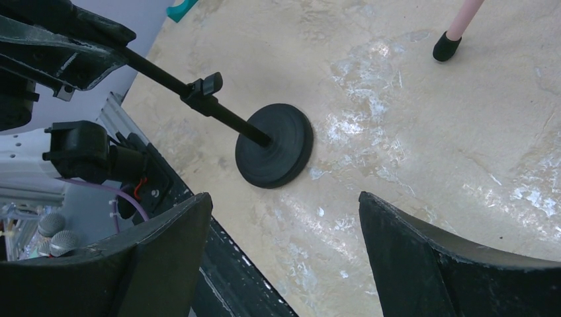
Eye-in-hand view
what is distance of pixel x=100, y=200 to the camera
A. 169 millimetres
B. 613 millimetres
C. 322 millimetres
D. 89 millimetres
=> B. 613 millimetres
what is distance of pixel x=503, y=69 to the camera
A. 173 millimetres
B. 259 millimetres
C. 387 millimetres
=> B. 259 millimetres
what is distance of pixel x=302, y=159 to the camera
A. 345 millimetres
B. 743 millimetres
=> A. 345 millimetres
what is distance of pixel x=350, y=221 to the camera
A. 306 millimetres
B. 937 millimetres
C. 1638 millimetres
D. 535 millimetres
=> A. 306 millimetres
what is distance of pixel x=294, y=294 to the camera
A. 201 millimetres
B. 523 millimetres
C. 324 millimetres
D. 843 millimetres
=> C. 324 millimetres
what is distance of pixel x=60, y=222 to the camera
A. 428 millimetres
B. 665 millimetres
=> B. 665 millimetres
